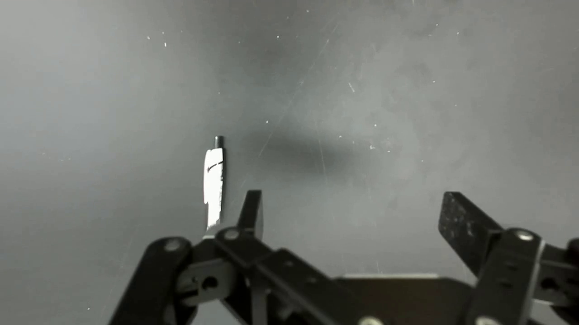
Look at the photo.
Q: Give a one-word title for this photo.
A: Gripper
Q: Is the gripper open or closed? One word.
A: Open
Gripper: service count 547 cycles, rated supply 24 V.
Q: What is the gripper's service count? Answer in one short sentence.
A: The gripper's service count is 547 cycles.
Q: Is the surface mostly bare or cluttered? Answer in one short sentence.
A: The surface is mostly bare.
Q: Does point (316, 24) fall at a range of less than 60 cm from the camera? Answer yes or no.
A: yes
